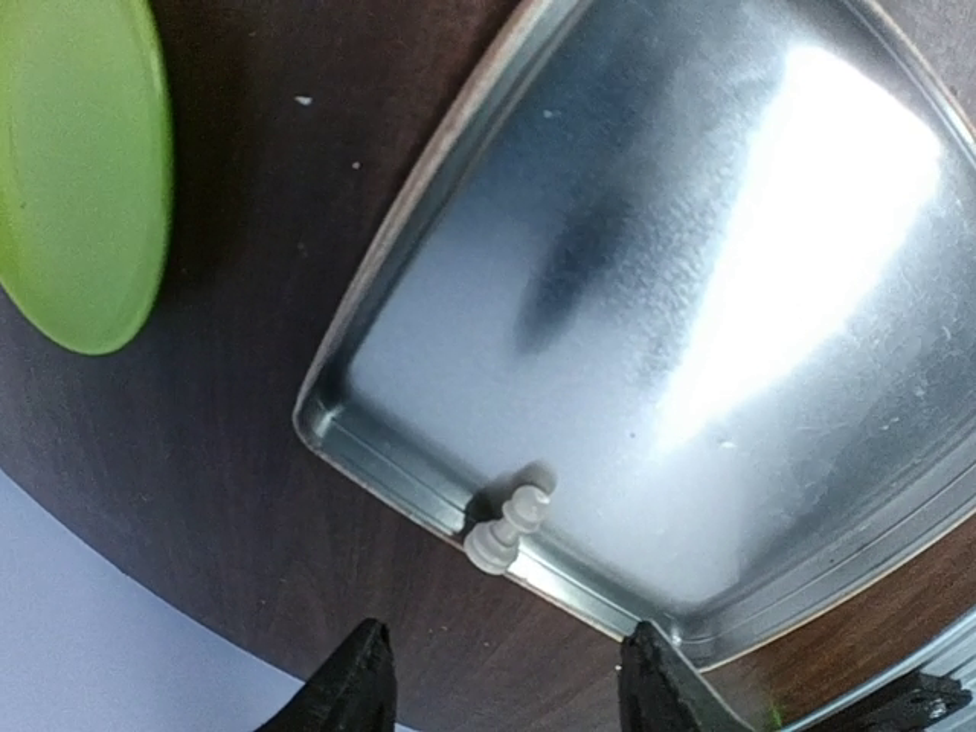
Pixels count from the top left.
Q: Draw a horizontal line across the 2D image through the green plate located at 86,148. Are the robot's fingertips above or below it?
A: below
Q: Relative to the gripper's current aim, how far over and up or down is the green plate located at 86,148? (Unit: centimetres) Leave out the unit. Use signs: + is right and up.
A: -14, 11
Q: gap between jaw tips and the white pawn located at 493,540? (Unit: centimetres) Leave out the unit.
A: 5
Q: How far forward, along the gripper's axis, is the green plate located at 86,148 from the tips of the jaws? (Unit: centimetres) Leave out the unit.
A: 7
